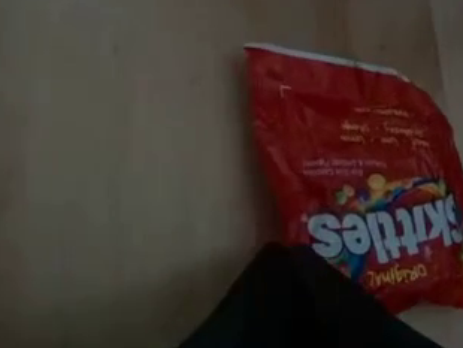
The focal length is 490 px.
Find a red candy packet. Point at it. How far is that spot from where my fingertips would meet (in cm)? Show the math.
Where the fingertips would meet: pixel (291, 270), depth ≈ 11.0 cm
Red candy packet: pixel (351, 127), depth ≈ 12.6 cm
Forward = object depth - fingertip depth = 12.6 - 11.0 = 1.6 cm
Right of the fingertips ≈ 1.7 cm
Down from the fingertips ≈ -3.4 cm
Straight-line distance = √(forward² + right² + down²) = √(1.6² + 1.7² + (-3.4)²) = 4.1 cm
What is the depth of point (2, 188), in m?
0.088
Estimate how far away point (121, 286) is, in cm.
9.6
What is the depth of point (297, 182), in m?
0.113
